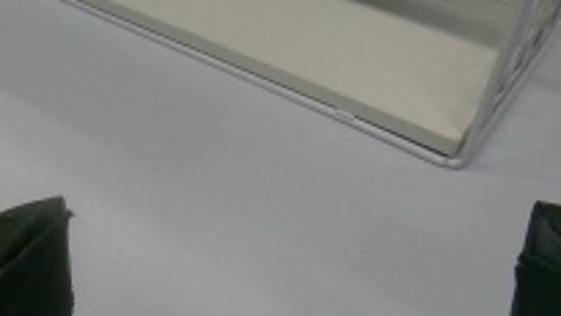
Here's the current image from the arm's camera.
If I'm looking through this camera, how far away is the spot at pixel (353,287)? Answer in cm. No need to be exact.
23 centimetres
What's the distance from my viewpoint to the spot at pixel (375,12)? Answer in cm. No need to be exact.
35 centimetres
Please report the distance between the lens and the spot at pixel (356,248). Answer in cm. No need to be exact.
24 centimetres
Length of the straight line joining the spot at pixel (105,144) and the spot at pixel (254,292)? Answer in cm. No need to be exact.
11 centimetres
Seen from the camera, which is farther off, the spot at pixel (254,292) or the spot at pixel (479,177)?
the spot at pixel (479,177)
